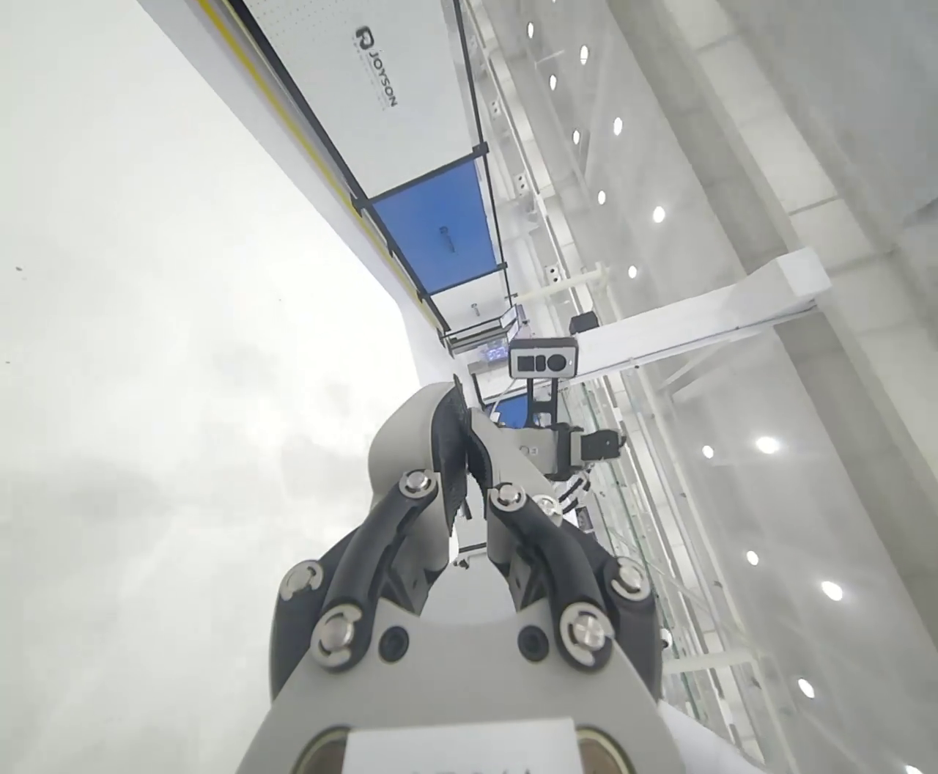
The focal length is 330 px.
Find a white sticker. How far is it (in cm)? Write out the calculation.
Pixel: (529, 745)
Edge pixels: (346, 746), (577, 746)
Size in the image = 577 - 346 = 231 px
Actual size: about 3.2 cm
Depth = focal length * actual size / size in the image = 330 * 3.2 / 231 = 4.6 cm
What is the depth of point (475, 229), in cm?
295.0
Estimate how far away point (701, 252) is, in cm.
364.2
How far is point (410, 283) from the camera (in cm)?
340.5
